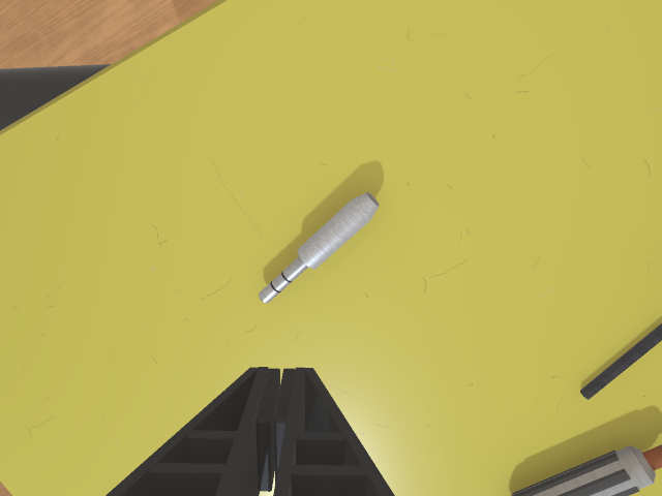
Between the screwdriver at (603, 475) and the spot at pixel (600, 40), the one more in the foreground is the spot at pixel (600, 40).
From the camera's viewpoint, the closer of the spot at pixel (554, 211) and the spot at pixel (100, 23) is the spot at pixel (554, 211).
A string stretched from the screwdriver at (603, 475) to the hex key at (623, 363) would measure 5.6 centimetres.
When the plug at (325, 242) and the spot at pixel (486, 430) are compared by camera distance, the farther is the spot at pixel (486, 430).
Along the camera's viewing axis, the hex key at (623, 363) is 22.5 centimetres out.
The z-distance from the camera to the spot at pixel (81, 233) is 24.0 centimetres.
